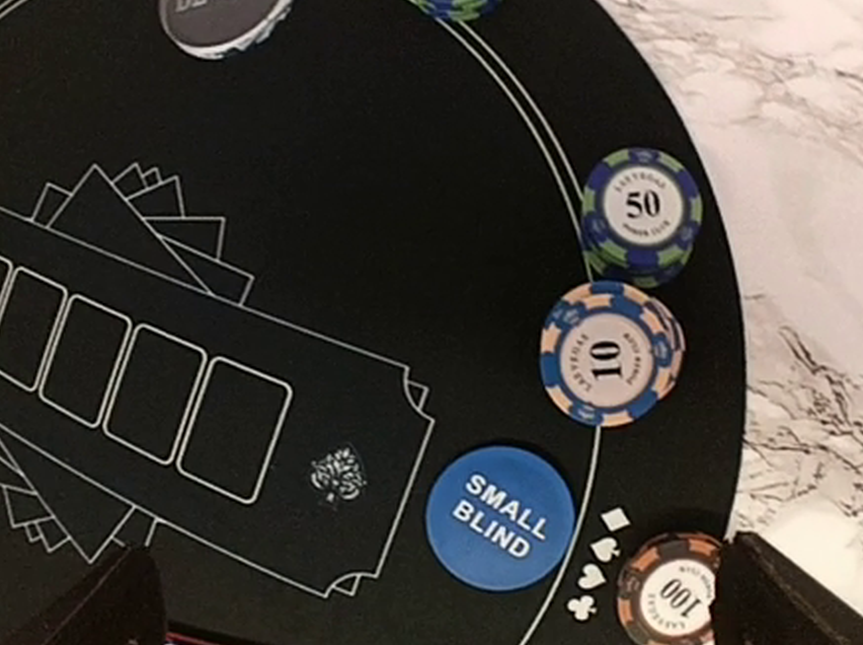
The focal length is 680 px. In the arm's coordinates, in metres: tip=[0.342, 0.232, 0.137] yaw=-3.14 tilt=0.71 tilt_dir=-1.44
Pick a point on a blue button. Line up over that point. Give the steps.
Blue button: pixel (500, 505)
Going straight down, the gripper lands at: (479, 496)
Gap right in the picture ~ 0.007 m
Gap up in the picture ~ -0.003 m
Picture right, in the arm's axes = (cos(yaw), sin(yaw)) = (cos(-3.14), sin(-3.14)) = (-1.000, -0.002)
Picture up, in the arm's axes = (-sin(yaw), cos(yaw)) = (0.002, -1.000)
Move = gap right * picture right + gap up * picture up = 0.007 * (-1.000, -0.002) + (-0.003) * (0.002, -1.000) = (-0.007, 0.003) m
Target = tip + move = (0.342, 0.232) + (-0.007, 0.003) = (0.335, 0.235) m
Length of the move = sqrt((-0.007)**2 + 0.003**2) = 0.008 m
Already lined up (within 0.02 m)? 0.008 < 0.02, so yes
